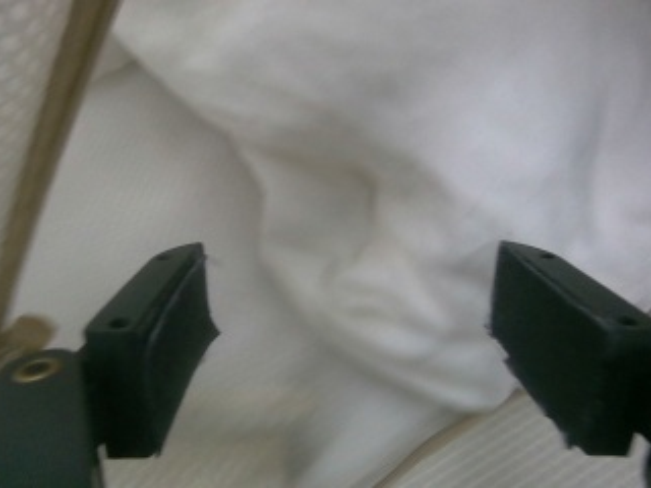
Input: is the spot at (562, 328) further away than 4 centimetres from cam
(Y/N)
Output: Y
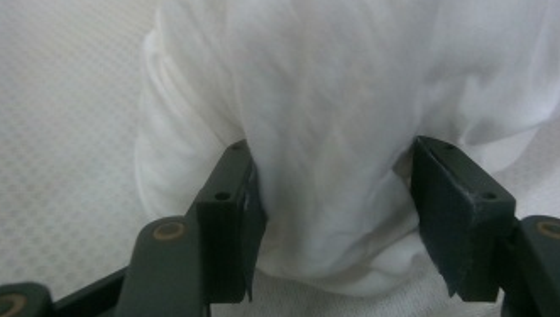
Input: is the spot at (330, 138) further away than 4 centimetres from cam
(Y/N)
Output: Y
